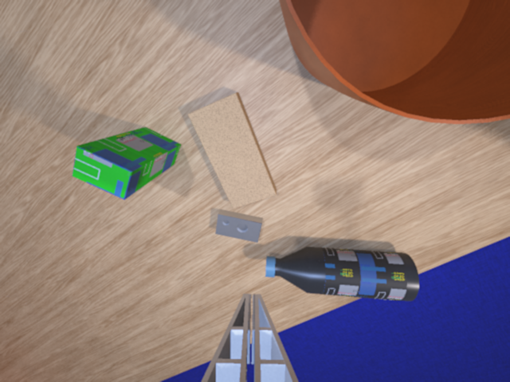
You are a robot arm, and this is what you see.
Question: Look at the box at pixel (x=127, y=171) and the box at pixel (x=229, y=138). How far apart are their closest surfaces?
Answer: 3 cm

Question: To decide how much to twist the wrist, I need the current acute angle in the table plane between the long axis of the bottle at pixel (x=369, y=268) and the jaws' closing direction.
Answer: 1°

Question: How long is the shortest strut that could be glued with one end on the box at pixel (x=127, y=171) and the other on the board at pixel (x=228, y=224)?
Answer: 9 cm

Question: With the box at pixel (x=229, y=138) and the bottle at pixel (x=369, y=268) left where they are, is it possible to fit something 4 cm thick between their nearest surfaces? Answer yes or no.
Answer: Yes

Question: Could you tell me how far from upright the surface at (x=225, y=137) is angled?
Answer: 90°

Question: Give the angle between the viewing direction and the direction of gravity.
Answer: 24°

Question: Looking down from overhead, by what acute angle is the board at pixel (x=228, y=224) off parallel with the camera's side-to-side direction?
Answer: 10°

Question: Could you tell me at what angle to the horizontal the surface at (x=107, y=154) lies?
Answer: 89°

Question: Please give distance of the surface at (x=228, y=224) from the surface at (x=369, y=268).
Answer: 20 cm

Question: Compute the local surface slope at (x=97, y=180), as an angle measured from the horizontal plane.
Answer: 0°

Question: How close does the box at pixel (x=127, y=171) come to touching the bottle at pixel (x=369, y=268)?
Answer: 19 cm

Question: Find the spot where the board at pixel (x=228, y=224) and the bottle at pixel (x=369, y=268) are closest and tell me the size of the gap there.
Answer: 2 cm

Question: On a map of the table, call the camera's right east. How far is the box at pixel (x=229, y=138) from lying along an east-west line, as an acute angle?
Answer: 68°

